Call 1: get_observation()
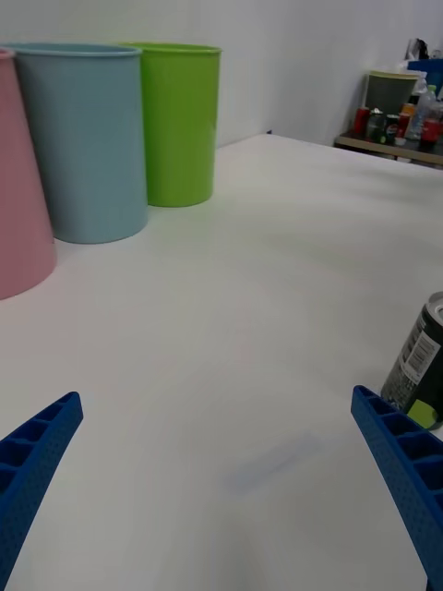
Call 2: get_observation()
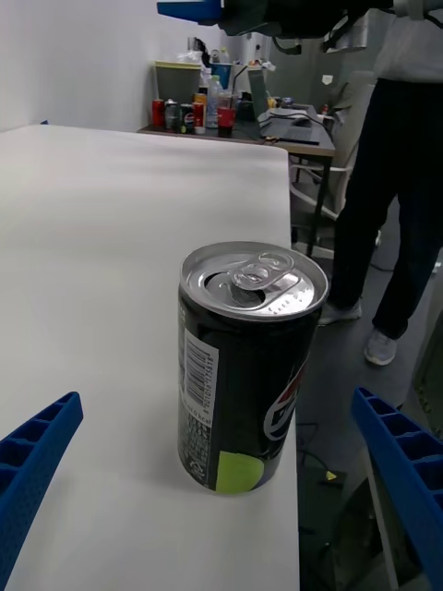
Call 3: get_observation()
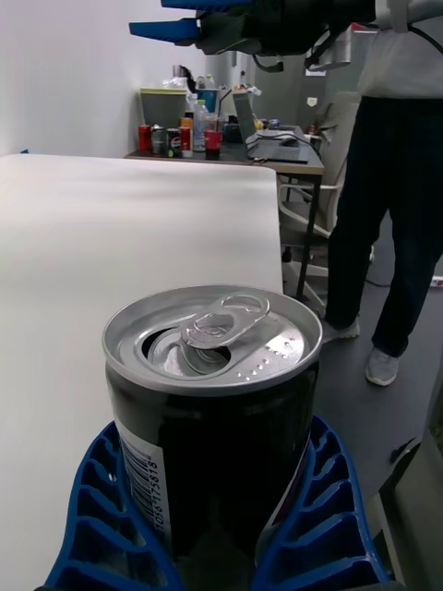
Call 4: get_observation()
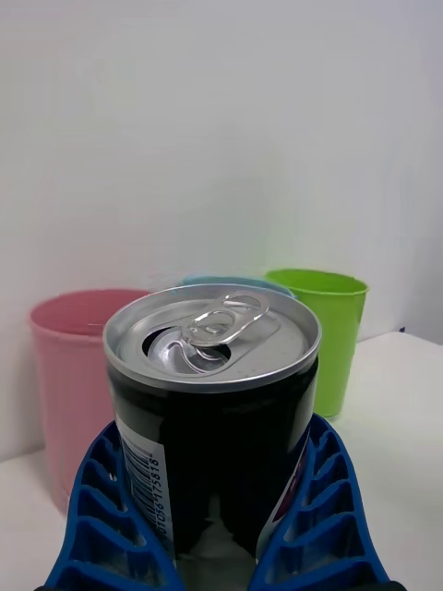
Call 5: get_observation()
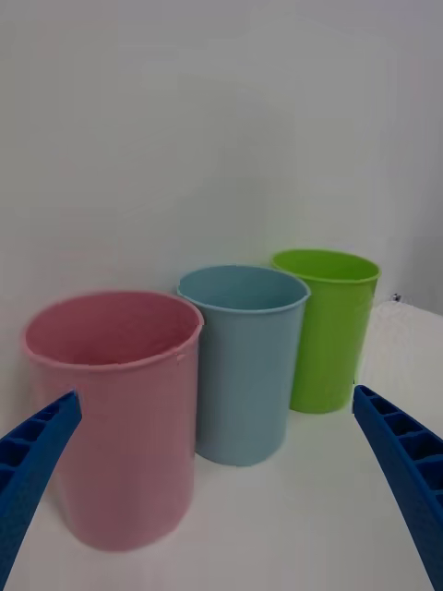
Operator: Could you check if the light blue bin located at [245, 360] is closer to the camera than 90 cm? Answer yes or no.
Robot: Yes.
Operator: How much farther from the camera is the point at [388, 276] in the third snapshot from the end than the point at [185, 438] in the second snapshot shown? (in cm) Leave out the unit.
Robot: 210.3
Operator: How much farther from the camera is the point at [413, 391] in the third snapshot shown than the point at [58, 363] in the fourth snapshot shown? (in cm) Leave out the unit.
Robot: 109.2
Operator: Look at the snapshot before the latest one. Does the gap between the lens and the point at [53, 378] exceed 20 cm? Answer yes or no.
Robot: Yes.
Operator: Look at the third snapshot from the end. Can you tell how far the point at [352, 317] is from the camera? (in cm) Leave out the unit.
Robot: 163.8
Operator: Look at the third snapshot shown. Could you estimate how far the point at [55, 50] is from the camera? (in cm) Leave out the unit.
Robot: 95.8
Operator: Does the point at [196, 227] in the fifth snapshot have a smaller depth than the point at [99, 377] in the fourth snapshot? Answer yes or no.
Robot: No.
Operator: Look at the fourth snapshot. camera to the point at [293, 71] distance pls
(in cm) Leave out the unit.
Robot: 56.0
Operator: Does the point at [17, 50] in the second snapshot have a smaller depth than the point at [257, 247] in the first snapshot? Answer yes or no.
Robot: No.
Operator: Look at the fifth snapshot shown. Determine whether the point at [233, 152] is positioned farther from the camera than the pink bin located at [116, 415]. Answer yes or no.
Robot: Yes.
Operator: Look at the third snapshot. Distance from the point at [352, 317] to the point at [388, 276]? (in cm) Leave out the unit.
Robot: 80.4
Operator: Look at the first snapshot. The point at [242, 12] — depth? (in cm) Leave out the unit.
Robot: 78.3
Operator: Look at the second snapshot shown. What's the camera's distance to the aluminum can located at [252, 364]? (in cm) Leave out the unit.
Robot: 11.9
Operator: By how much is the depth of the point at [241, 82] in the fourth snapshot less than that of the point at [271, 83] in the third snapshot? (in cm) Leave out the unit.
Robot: 423.0
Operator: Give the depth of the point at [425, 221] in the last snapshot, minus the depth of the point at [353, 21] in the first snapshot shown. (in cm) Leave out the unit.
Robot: -26.5
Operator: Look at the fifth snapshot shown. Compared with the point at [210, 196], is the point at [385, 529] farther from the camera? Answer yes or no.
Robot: No.
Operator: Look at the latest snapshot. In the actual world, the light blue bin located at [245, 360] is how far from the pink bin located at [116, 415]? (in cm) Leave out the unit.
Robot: 15.9
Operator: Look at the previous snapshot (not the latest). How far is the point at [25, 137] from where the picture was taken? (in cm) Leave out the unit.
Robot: 38.4
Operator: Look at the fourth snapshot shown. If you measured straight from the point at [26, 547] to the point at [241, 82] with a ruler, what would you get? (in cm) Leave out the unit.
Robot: 62.1
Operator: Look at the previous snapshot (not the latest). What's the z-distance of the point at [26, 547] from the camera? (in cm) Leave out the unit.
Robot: 36.3
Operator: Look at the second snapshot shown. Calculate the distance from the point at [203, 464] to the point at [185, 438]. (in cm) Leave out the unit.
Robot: 1.4
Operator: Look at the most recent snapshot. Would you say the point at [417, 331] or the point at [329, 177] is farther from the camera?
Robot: point at [417, 331]
